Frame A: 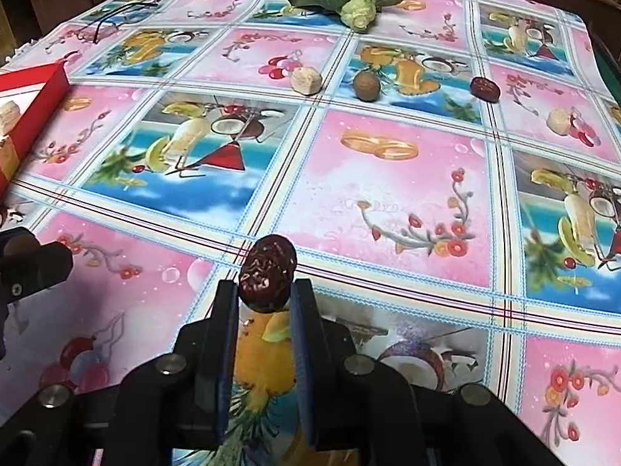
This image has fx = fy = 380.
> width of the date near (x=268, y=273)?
Around 1.7cm.
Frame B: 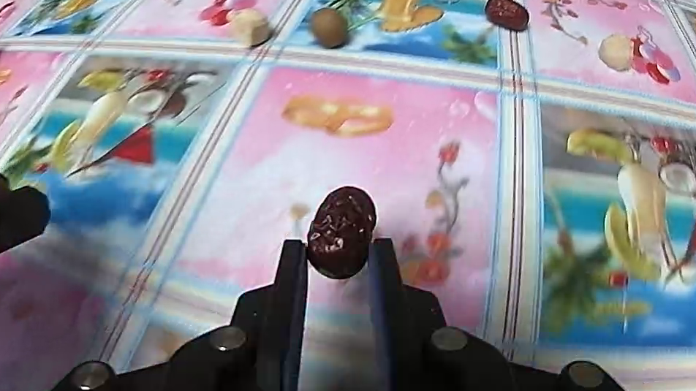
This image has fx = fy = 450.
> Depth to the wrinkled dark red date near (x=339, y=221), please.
Around 12.1cm.
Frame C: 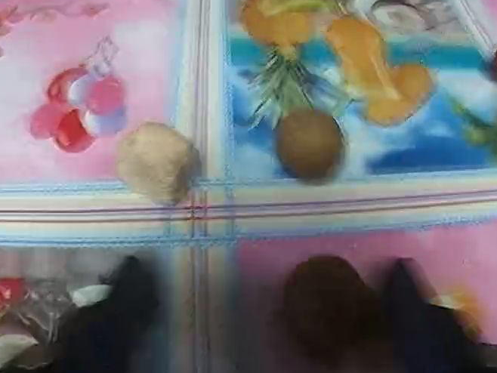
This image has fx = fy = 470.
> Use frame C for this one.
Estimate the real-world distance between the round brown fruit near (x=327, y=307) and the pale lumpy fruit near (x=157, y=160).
Around 6.4cm.
